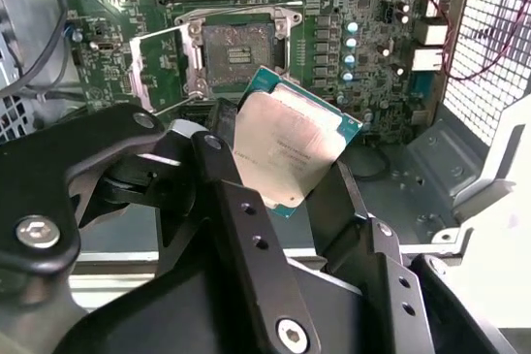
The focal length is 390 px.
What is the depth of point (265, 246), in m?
0.080
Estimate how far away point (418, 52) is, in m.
0.295
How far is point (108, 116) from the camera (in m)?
0.097
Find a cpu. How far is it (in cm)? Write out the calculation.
Location: (293, 138)
Edges: (236, 118), (326, 171)
Apparent size = √((326 − 236)² + (171 − 118)²) = 104 px
Real size ≈ 4.2 cm
Distance from the camera = focal length × real size ÷ apparent size = 390 × 4.2 ÷ 104 = 15.8 cm
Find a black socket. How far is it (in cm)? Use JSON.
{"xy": [232, 47], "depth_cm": 32.0}
